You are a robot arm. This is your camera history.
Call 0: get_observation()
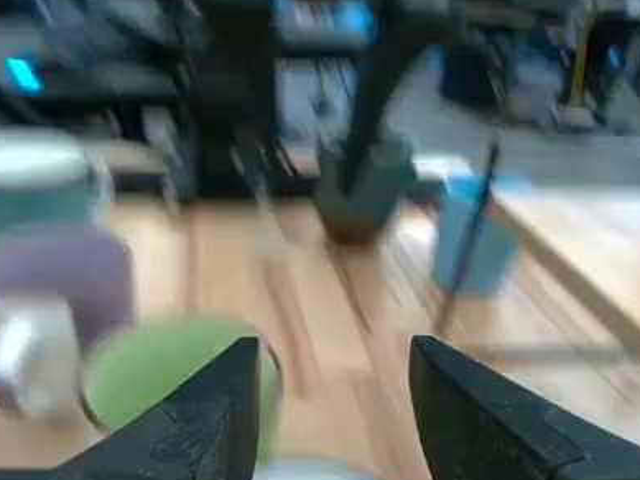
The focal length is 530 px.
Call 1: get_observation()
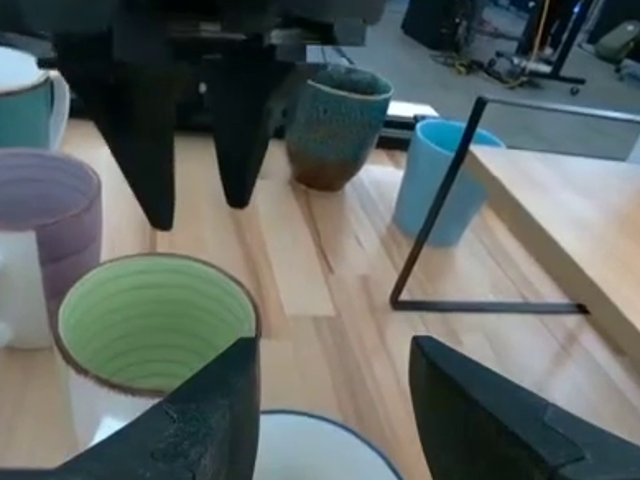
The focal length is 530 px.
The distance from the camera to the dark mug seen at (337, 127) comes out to 0.512 m.
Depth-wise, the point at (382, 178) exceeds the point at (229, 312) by 0.377 m.
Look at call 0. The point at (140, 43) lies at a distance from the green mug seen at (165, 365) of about 0.825 m.
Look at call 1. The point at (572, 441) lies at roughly 0.065 m from the camera.
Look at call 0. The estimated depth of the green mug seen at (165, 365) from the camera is 0.263 m.
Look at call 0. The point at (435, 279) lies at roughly 0.538 m from the camera.
